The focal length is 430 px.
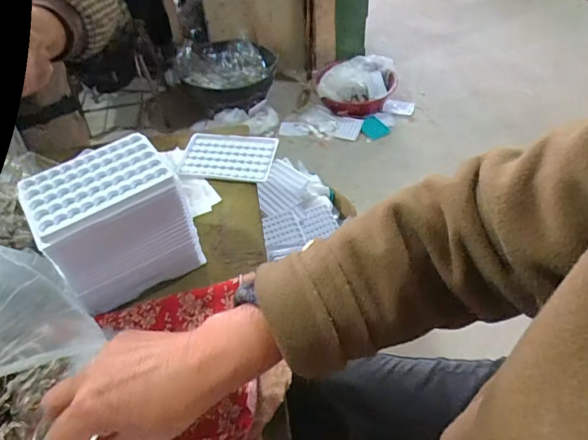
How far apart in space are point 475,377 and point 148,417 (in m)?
0.330

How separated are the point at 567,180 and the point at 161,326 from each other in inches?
13.98

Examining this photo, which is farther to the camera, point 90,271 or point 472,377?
point 472,377

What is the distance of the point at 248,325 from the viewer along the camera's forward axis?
295 mm

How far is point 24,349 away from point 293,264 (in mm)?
251

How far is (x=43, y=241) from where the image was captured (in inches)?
14.01

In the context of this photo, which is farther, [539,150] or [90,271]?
[90,271]

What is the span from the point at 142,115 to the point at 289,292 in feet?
5.685

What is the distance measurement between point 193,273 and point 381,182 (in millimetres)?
1329

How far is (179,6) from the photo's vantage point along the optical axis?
216.4 centimetres

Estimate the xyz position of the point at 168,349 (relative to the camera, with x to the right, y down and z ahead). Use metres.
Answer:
(-0.087, 0.090, 0.300)

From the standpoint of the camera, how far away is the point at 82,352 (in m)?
0.381

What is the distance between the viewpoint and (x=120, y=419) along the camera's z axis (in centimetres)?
28.1

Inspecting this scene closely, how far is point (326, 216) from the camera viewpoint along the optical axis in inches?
41.60

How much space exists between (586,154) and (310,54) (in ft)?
6.063

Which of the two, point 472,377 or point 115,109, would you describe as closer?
point 472,377

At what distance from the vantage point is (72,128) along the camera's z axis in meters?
0.952

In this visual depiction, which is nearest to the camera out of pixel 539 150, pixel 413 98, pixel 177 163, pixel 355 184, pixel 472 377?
pixel 539 150

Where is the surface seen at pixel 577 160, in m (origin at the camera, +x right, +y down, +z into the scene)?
(0.147, -0.031, 0.225)

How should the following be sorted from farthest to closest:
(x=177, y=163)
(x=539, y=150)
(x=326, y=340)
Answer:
(x=177, y=163) → (x=326, y=340) → (x=539, y=150)

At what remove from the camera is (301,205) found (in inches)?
41.74

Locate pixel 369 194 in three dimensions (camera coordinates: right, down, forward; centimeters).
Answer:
(29.2, -9.7, 167.3)

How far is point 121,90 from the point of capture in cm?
169.5
